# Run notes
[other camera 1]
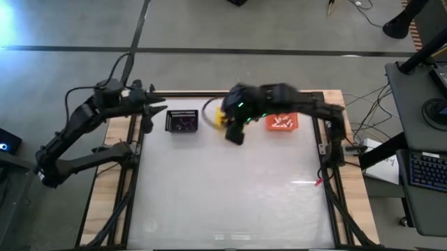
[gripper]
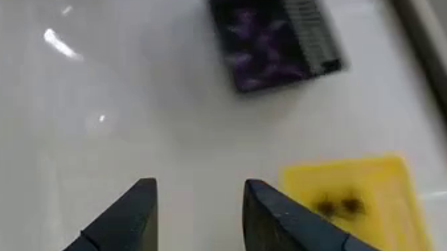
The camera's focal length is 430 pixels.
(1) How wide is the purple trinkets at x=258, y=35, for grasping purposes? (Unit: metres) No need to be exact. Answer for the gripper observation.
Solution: 0.08 metres
